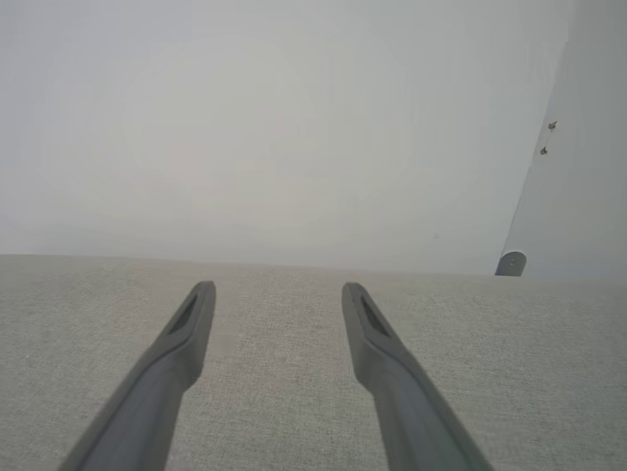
The distance from the camera to the spot at (356, 411) is nine inches.
Seen from the camera, the spot at (151, 77) lies further off than the spot at (604, 425) by about nine inches.
In the real scene, the spot at (618, 73) and the spot at (78, 132) are separated by thirty-one inches, point to point.
For the spot at (517, 280) versus the spot at (78, 132), the deeper object is the spot at (78, 132).
Straight-line distance, the spot at (517, 280) to the spot at (356, 411): ten inches.
